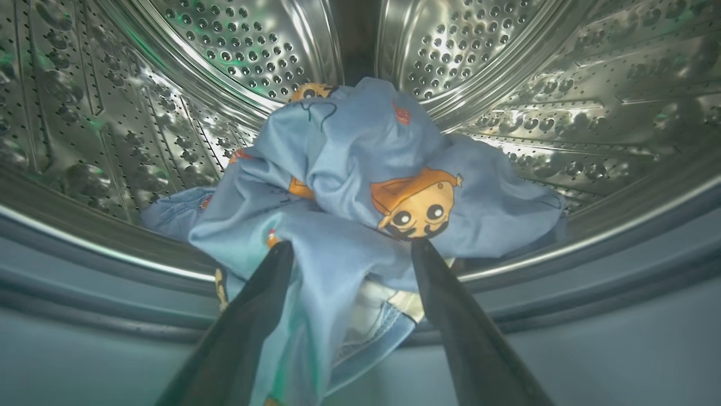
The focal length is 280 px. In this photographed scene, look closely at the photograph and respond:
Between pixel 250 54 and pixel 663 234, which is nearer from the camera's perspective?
pixel 663 234

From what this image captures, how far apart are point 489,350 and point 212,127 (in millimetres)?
353

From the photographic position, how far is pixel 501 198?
0.462ft

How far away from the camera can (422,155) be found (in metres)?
0.144

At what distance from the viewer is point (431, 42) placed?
31.4 centimetres

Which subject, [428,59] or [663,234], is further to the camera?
[428,59]

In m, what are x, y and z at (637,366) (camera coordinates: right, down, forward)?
(0.101, 0.054, 0.094)

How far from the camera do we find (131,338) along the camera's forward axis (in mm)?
105

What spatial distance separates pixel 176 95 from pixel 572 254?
0.383 metres

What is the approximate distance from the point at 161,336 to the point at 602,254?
0.191 m

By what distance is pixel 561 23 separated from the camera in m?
0.280

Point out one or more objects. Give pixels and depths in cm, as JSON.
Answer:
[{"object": "grey-blue rubber seal", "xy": [67, 282], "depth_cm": 10.1}]

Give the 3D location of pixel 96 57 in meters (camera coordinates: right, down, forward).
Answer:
(-0.243, -0.149, 0.241)

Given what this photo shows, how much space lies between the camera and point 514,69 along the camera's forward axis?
32.2 cm

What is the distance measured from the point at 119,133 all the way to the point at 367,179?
0.815ft

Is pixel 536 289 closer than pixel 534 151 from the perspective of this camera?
Yes

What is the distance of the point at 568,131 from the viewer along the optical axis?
25.3 cm

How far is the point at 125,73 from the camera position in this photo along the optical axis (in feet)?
0.861
